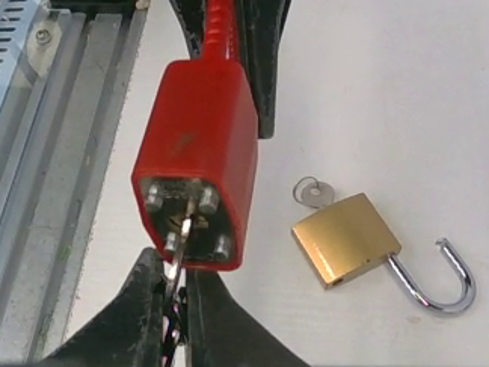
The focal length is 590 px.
is the padlock at (347, 239) thinner than 2.6 in across
1: No
2: Yes
2
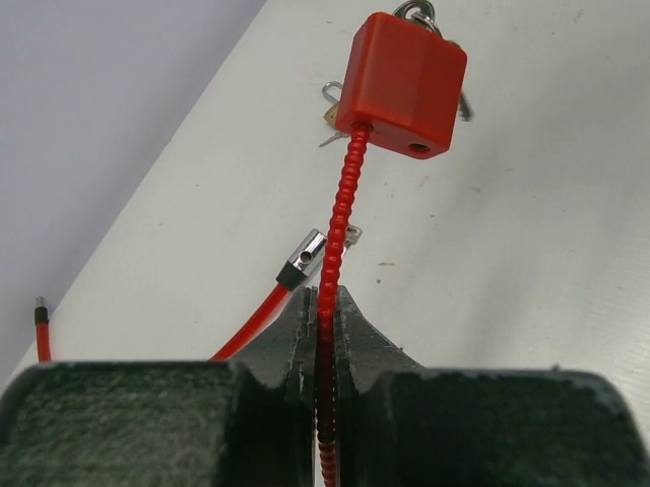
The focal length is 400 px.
is the red lock thinner than 0.6 in across
1: Yes
2: No
2
